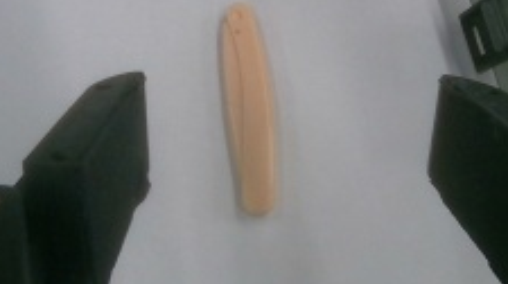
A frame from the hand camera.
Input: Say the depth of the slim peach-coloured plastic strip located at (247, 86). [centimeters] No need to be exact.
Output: 19 centimeters
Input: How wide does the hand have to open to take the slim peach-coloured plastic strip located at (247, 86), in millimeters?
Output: 18 millimeters
